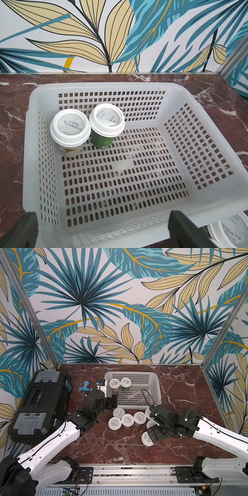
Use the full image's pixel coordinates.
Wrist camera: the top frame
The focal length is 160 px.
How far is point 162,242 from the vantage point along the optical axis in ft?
0.980

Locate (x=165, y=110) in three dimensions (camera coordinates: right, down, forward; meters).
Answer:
(0.104, -0.032, 0.438)

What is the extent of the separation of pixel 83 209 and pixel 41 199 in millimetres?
108

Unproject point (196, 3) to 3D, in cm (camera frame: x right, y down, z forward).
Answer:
(21.3, -33.7, 52.7)

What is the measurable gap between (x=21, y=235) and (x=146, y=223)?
20.8 centimetres

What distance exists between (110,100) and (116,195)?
18.5cm

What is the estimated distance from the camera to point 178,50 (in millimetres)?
637

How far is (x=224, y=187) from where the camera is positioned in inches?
12.76

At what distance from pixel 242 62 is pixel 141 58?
17.68 inches

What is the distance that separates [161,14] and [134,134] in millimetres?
350

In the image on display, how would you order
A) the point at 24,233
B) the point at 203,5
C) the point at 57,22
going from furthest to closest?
the point at 203,5
the point at 57,22
the point at 24,233

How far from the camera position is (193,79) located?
0.677 meters

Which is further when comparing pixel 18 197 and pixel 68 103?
pixel 68 103

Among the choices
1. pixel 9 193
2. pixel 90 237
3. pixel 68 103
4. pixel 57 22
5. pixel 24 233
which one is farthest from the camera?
pixel 57 22

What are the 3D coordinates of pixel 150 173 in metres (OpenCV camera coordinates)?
(0.054, 0.101, 0.366)

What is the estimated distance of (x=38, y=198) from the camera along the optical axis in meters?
0.185

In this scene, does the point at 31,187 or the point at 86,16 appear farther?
the point at 86,16

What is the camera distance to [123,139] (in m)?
0.398

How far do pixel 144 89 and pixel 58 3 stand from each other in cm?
28.5

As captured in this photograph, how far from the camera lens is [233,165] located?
1.047ft

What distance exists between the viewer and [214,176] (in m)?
0.344

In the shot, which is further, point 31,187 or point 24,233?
point 31,187

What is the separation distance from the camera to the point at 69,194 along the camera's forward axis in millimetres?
287
